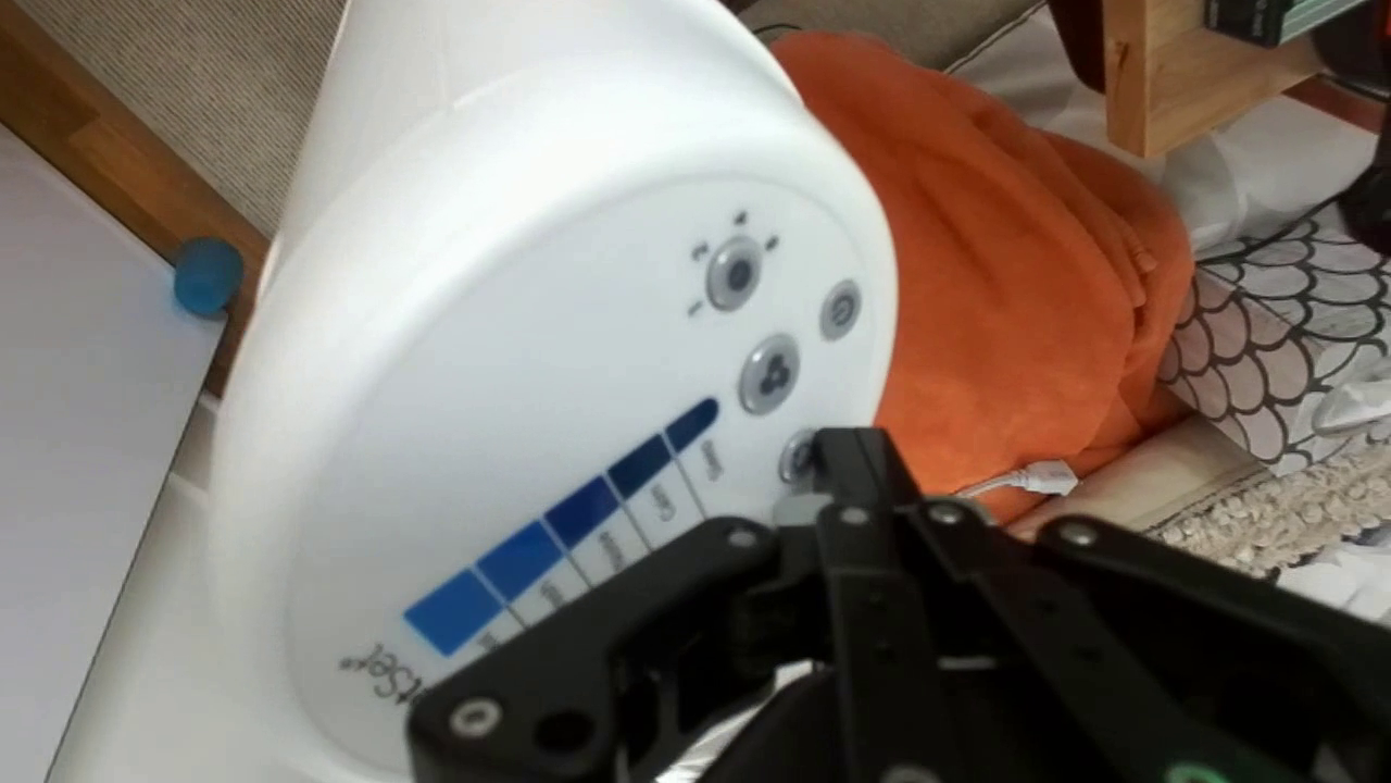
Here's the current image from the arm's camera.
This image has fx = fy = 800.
To find the blue graded bar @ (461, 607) in a copy of this photo rotated 180 degrees, should you look on the right or left?
Answer:
Right
To reach the blue graded bar from the image centre, should the gripper move towards or away from the image's right edge?
Answer:
Away from
